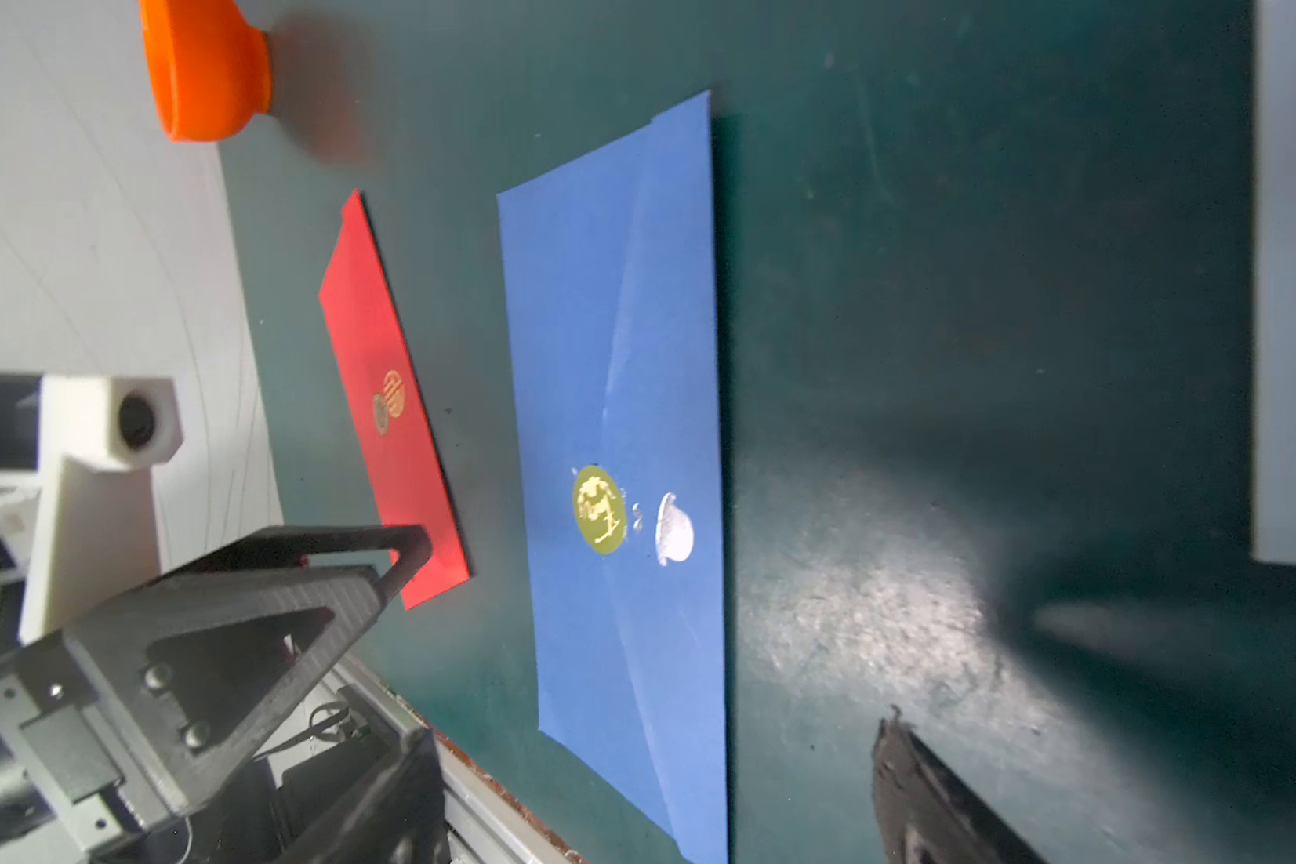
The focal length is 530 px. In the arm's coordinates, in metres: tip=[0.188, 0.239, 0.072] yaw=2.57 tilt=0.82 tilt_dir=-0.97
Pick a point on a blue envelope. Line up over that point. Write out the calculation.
Blue envelope: at (610, 223)
Where the gripper would land: (817, 637)
Error right in the picture ≈ -0.076 m
Error up in the picture ≈ 0.107 m
Picture right, in the arm's axes = (cos(yaw), sin(yaw)) = (cos(2.57), sin(2.57)) = (-0.841, 0.541)
Picture up, in the arm's axes = (-sin(yaw), cos(yaw)) = (-0.541, -0.841)
Move = error right × picture right + error up × picture up = -0.076 × (-0.841, 0.541) + 0.107 × (-0.541, -0.841) = (0.006, -0.131) m
New position = tip + move = (0.188, 0.239) + (0.006, -0.131) = (0.194, 0.108) m
Distance to move = √(0.006² + (-0.131)²) = 0.131 m
Lined up to begin with (within 0.02 m)? 0.131 ≥ 0.02, so no
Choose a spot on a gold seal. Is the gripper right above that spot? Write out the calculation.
Gold seal: at (594, 495)
Where the gripper would land: (817, 637)
Error right in the picture ≈ -0.087 m
Error up in the picture ≈ 0.021 m
Picture right, in the arm's axes = (cos(yaw), sin(yaw)) = (cos(2.57), sin(2.57)) = (-0.841, 0.541)
Picture up, in the arm's axes = (-sin(yaw), cos(yaw)) = (-0.541, -0.841)
Move = error right × picture right + error up × picture up = -0.087 × (-0.841, 0.541) + 0.021 × (-0.541, -0.841) = (0.062, -0.065) m
New position = tip + move = (0.188, 0.239) + (0.062, -0.065) = (0.250, 0.174) m
Distance to move = √(0.062² + (-0.065)²) = 0.090 m
Lined up (within 0.02 m)? 0.090 ≥ 0.02, so no
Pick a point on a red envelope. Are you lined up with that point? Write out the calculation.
Red envelope: at (369, 344)
Where the gripper would land: (817, 637)
Error right in the picture ≈ -0.298 m
Error up in the picture ≈ 0.076 m
Picture right, in the arm's axes = (cos(yaw), sin(yaw)) = (cos(2.57), sin(2.57)) = (-0.841, 0.541)
Picture up, in the arm's axes = (-sin(yaw), cos(yaw)) = (-0.541, -0.841)
Move = error right × picture right + error up × picture up = -0.298 × (-0.841, 0.541) + 0.076 × (-0.541, -0.841) = (0.210, -0.225) m
New position = tip + move = (0.188, 0.239) + (0.210, -0.225) = (0.398, 0.014) m
Distance to move = √(0.210² + (-0.225)²) = 0.308 m
Lined up (within 0.02 m)? 0.308 ≥ 0.02, so no
